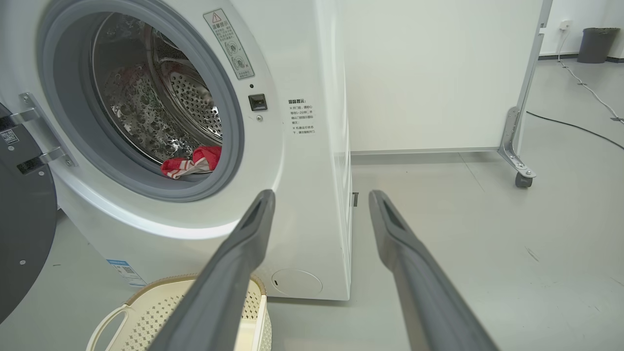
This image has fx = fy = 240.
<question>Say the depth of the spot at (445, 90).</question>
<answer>Looks like 0.751 m.</answer>
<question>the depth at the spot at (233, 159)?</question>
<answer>I'd estimate 0.344 m.</answer>
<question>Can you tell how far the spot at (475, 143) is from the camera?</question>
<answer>Estimated at 0.837 m.</answer>
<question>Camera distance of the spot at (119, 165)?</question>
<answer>Around 0.406 m.</answer>
